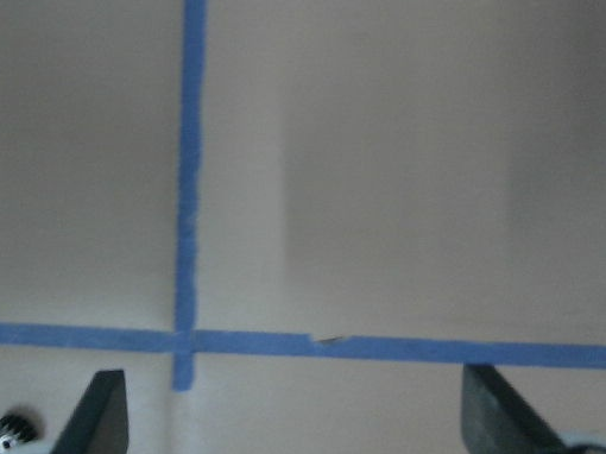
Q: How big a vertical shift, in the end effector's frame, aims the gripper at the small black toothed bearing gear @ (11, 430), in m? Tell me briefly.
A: Jog 0.063 m down.
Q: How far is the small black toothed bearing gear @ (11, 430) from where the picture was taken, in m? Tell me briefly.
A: 0.249 m from the camera.
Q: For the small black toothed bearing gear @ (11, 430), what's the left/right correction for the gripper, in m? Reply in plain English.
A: For the small black toothed bearing gear @ (11, 430): 0.121 m to the left.
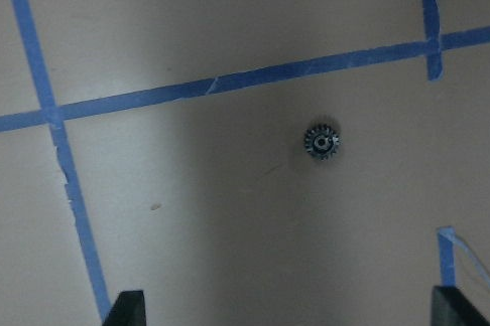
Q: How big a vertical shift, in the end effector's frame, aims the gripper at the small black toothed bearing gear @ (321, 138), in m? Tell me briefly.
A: Jog 0.039 m up.
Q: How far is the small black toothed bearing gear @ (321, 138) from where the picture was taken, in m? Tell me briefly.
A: 0.288 m from the camera.
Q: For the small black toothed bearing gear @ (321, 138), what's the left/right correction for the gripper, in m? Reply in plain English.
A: For the small black toothed bearing gear @ (321, 138): 0.032 m to the right.
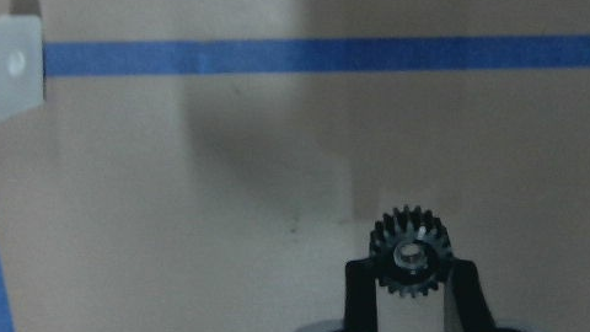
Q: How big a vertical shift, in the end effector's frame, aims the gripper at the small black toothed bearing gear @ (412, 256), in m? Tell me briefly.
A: Jog 0.014 m up.
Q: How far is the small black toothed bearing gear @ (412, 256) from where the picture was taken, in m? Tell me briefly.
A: 0.153 m from the camera.
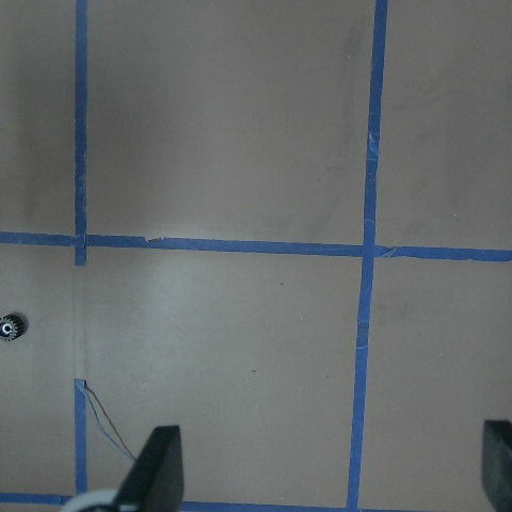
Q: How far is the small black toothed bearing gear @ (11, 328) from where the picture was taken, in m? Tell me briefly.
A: 0.426 m from the camera.
